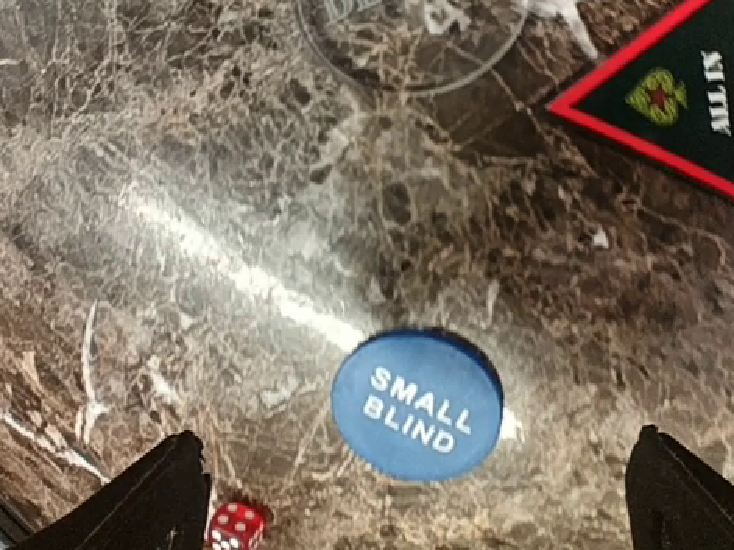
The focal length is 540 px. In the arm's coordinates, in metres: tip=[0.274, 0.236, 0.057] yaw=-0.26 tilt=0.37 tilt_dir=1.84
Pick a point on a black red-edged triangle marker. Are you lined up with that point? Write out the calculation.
Black red-edged triangle marker: pixel (681, 97)
Going straight down, the gripper lands at: (449, 376)
Gap right in the image ≈ 0.054 m
Gap up in the image ≈ 0.072 m
Image right, in the arm's axes = (cos(yaw), sin(yaw)) = (cos(-0.26), sin(-0.26)) = (0.966, -0.257)
Image up, in the arm's axes = (-sin(yaw), cos(yaw)) = (0.257, 0.966)
Move = gap right × image right + gap up × image up = 0.054 × (0.966, -0.257) + 0.072 × (0.257, 0.966) = (0.071, 0.056) m
Goal = tip + move = (0.274, 0.236) + (0.071, 0.056) = (0.345, 0.292) m
Length of the move = √(0.071² + 0.056²) = 0.090 m
Lined up (within 0.02 m)? 0.090 ≥ 0.02, so no
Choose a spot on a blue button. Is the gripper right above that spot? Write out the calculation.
Blue button: pixel (418, 394)
Going straight down, the gripper lands at: (449, 376)
Gap right in the image ≈ -0.008 m
Gap up in the image ≈ -0.006 m
Image right, in the arm's axes = (cos(yaw), sin(yaw)) = (cos(-0.26), sin(-0.26)) = (0.966, -0.257)
Image up, in the arm's axes = (-sin(yaw), cos(yaw)) = (0.257, 0.966)
Move = gap right × image right + gap up × image up = -0.008 × (0.966, -0.257) + (-0.006) × (0.257, 0.966) = (-0.009, -0.004) m
Goal = tip + move = (0.274, 0.236) + (-0.009, -0.004) = (0.265, 0.232) m
Length of the move = √((-0.009)² + (-0.004)²) = 0.010 m
Lined up (within 0.02 m)? 0.010 < 0.02, so yes
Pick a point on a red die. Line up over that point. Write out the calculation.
Red die: pixel (237, 525)
Going straight down, the gripper lands at: (449, 376)
Gap right in the image ≈ -0.070 m
Gap up in the image ≈ -0.065 m
Image right, in the arm's axes = (cos(yaw), sin(yaw)) = (cos(-0.26), sin(-0.26)) = (0.966, -0.257)
Image up, in the arm's axes = (-sin(yaw), cos(yaw)) = (0.257, 0.966)
Move = gap right × image right + gap up × image up = -0.070 × (0.966, -0.257) + (-0.065) × (0.257, 0.966) = (-0.084, -0.045) m
Goal = tip + move = (0.274, 0.236) + (-0.084, -0.045) = (0.190, 0.191) m
Length of the move = √((-0.084)² + (-0.045)²) = 0.095 m
Lined up already (within 0.02 m)? 0.095 ≥ 0.02, so no
